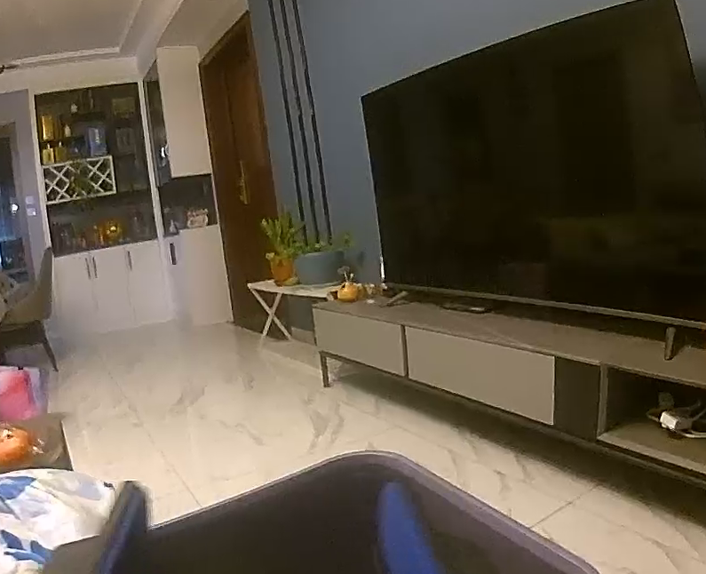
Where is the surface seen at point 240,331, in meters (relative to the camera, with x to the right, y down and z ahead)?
(-0.824, 0.325, 3.962)

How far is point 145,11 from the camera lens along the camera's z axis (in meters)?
3.767

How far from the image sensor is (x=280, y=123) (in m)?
3.335

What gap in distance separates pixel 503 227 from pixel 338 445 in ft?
3.023

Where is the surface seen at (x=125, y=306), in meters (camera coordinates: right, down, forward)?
(-2.076, 0.153, 4.752)

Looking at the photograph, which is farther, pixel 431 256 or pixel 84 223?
pixel 84 223

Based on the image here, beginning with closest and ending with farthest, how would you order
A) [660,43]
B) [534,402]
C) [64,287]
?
1. [660,43]
2. [534,402]
3. [64,287]

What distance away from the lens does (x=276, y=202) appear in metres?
3.609

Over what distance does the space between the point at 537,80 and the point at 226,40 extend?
3.040 m

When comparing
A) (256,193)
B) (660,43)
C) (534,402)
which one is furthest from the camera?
(256,193)

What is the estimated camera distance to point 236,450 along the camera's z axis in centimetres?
187.2

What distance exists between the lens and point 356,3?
2437 millimetres

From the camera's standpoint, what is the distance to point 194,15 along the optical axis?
3688mm

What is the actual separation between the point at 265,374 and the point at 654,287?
6.595 ft

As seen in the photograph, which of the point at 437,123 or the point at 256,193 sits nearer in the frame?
the point at 437,123

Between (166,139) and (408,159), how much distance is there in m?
2.968

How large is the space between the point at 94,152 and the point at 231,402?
11.020 feet

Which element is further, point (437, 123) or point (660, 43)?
point (437, 123)

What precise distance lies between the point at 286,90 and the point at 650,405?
8.820ft

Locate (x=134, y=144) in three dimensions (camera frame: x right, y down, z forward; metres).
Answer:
(-1.984, -1.388, 4.753)

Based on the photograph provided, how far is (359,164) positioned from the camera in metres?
2.700

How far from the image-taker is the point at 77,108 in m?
4.497

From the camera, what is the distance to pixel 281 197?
346.9 centimetres
